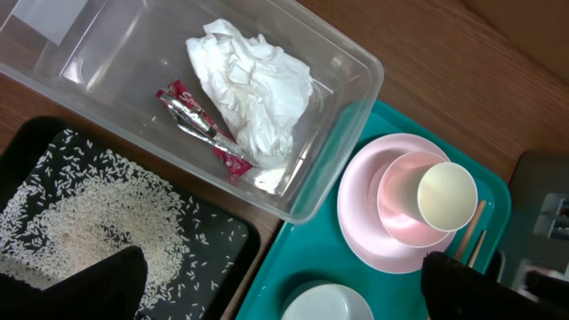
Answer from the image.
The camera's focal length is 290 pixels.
the cup at (x=431, y=194) how wide
I need it in centimeters. Don't use digits. Seven centimetres
Camera distance of the pale-pink plate at (x=384, y=253)? I need it in centimeters. Don't use digits. Thirty-nine centimetres
Roughly how far is the red wrapper at (x=237, y=165) from the cup at (x=431, y=194) in the actual scene? I need it in centimeters. Don't use digits. Twenty-three centimetres
Distance of the cup at (x=431, y=194) from the lens? I need it in centimeters. Don't use digits. Thirty-three centimetres
